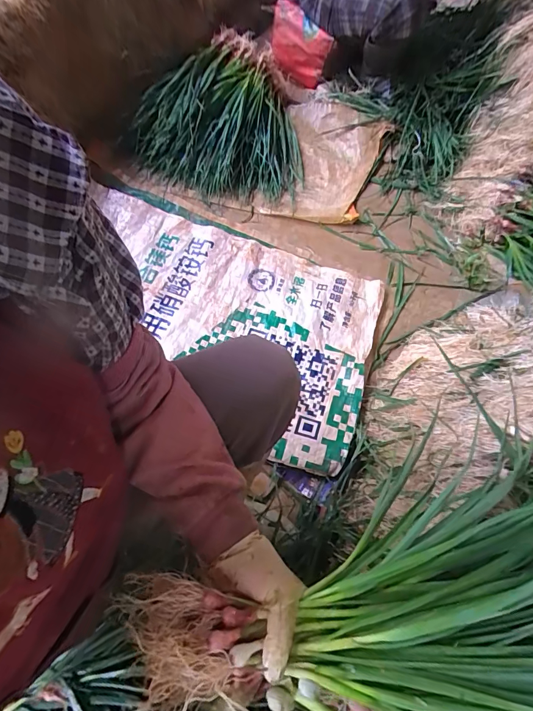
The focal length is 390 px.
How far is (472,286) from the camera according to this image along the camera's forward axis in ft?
3.481

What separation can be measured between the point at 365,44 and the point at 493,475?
118.8cm

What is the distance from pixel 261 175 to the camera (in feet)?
3.976

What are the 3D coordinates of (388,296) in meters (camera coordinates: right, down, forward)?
(0.318, -0.155, 1.015)

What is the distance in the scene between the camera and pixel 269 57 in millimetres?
1293

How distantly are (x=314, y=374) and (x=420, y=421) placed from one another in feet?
0.902

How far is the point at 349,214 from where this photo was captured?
3.663 feet

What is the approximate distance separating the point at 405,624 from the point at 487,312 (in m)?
0.826

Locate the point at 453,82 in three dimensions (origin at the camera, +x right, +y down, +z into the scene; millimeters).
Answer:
(537, -786, 1120)

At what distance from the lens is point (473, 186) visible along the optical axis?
108.2 centimetres

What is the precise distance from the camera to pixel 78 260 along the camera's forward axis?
232mm

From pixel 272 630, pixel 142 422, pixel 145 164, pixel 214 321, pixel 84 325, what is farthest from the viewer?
pixel 145 164

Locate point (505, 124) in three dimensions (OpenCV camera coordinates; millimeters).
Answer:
(605, -584, 986)

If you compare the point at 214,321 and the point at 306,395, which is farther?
the point at 214,321

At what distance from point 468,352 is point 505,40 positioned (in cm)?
84.3

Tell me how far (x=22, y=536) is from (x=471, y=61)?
1.432 metres

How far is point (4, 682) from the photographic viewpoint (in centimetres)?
24.7

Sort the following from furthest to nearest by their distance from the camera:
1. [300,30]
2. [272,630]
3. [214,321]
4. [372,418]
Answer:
1. [300,30]
2. [214,321]
3. [372,418]
4. [272,630]

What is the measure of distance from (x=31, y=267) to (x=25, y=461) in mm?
105

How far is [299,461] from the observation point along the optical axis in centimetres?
76.9

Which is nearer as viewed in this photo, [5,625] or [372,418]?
[5,625]

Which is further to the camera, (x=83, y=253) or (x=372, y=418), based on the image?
(x=372, y=418)

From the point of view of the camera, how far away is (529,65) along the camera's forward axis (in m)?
0.908
